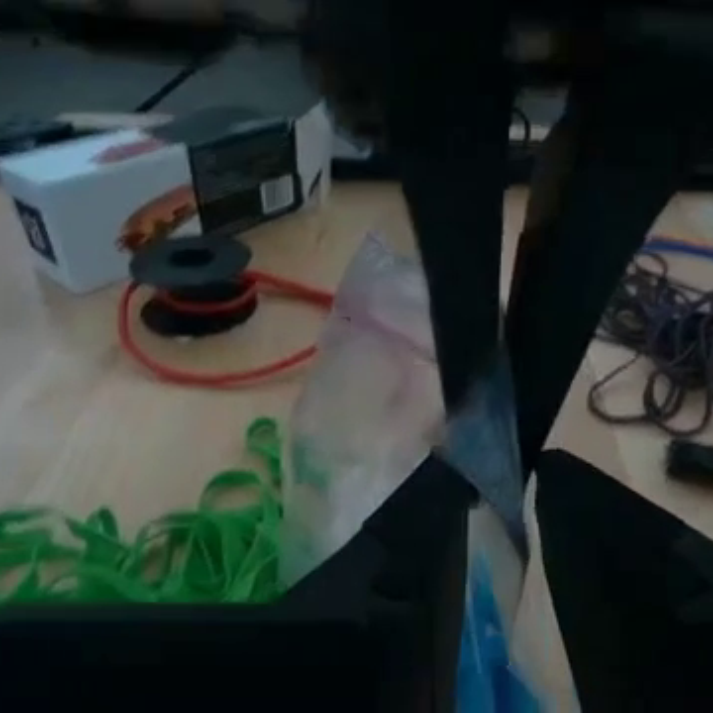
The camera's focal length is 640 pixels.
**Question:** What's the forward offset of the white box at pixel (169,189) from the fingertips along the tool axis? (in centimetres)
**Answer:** 32.9 centimetres in the pointing direction.

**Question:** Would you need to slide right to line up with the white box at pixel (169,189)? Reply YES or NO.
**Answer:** NO

